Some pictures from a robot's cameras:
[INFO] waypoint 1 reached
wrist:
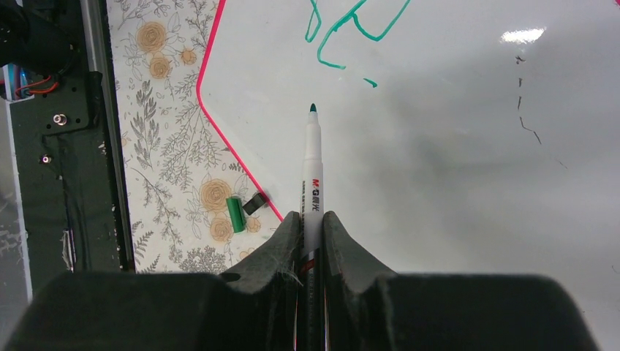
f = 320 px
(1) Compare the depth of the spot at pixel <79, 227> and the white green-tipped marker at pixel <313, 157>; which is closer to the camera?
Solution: The white green-tipped marker at pixel <313, 157>
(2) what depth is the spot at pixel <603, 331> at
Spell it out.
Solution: Seventeen centimetres
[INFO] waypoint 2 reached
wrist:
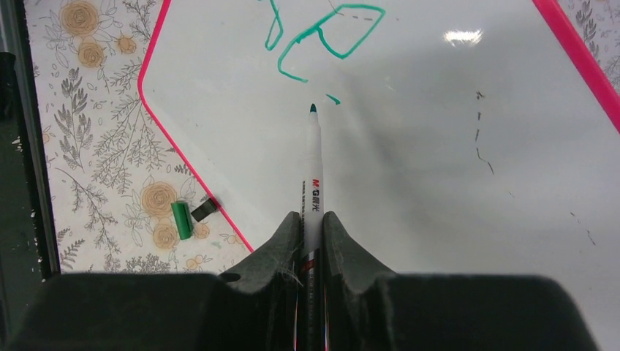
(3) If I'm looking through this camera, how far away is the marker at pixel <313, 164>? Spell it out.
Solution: Fourteen centimetres
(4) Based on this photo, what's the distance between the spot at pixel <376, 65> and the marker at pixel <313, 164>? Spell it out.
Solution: Seven centimetres
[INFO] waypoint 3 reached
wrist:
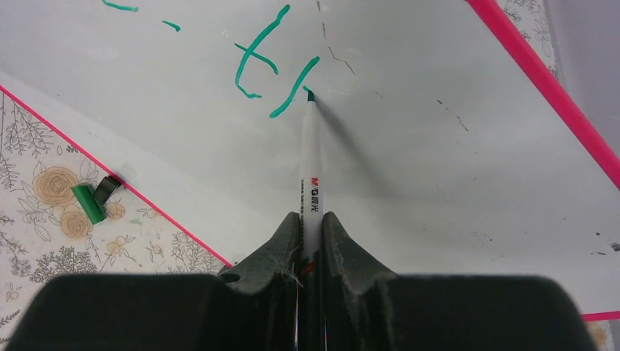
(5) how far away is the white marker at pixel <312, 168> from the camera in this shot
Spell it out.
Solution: Fourteen centimetres
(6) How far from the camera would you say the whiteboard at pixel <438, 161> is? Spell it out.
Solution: Sixteen centimetres
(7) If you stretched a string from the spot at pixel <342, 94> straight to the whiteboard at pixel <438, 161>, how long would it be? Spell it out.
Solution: Six centimetres
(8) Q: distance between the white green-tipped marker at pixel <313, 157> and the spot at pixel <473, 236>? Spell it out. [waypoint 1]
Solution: Twelve centimetres
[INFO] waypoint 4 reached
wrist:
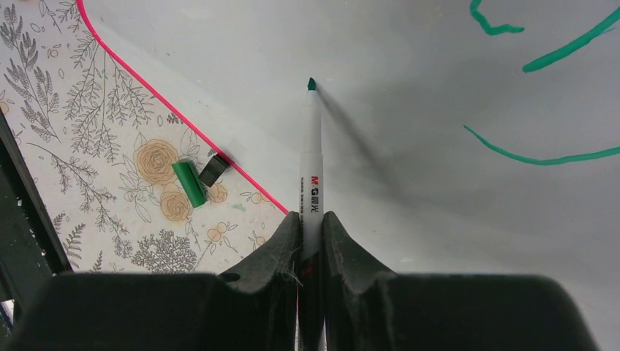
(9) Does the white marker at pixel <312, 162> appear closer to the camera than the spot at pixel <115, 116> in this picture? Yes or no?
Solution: Yes
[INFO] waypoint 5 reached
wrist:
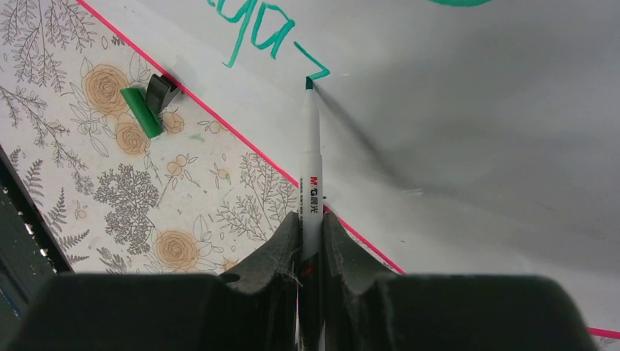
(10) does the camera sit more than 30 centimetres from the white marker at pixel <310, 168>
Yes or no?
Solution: No
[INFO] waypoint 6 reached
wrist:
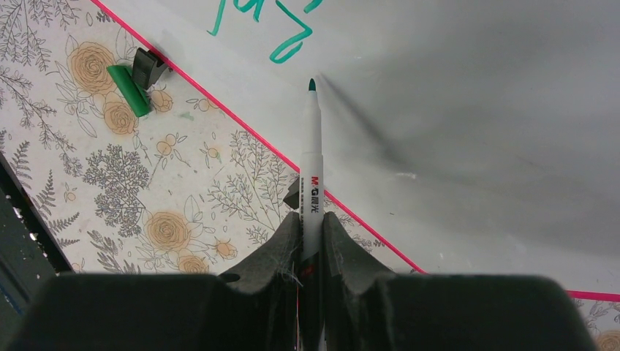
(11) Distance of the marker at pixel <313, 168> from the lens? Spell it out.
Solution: Thirteen centimetres
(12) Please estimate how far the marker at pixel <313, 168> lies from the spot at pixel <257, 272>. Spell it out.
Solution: Six centimetres
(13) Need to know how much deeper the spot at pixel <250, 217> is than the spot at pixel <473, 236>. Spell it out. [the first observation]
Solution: Eighteen centimetres
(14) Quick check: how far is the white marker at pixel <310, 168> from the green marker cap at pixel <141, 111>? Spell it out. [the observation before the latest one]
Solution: Eighteen centimetres
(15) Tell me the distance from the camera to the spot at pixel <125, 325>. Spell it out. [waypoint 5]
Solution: Three centimetres
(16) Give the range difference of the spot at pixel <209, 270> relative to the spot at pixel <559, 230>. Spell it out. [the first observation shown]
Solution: Twenty-one centimetres
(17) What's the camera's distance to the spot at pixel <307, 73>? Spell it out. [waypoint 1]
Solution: Twenty-three centimetres
